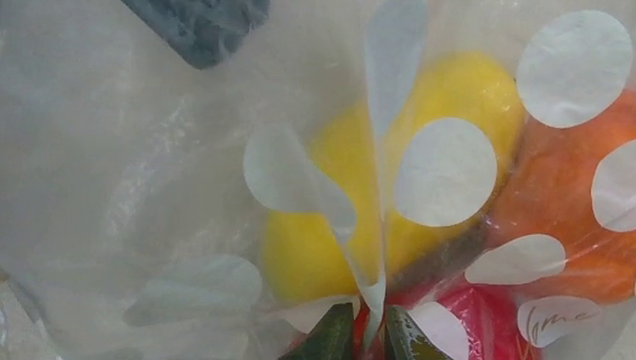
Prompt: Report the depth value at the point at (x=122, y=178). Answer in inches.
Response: 8.9 inches

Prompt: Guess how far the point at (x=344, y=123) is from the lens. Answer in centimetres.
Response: 14.0 centimetres

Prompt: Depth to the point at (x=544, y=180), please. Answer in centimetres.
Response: 13.6 centimetres

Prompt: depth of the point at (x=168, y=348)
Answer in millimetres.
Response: 212 millimetres

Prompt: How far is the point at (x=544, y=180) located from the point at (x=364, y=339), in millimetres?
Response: 63 millimetres

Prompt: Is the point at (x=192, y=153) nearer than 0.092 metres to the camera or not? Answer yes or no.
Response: No

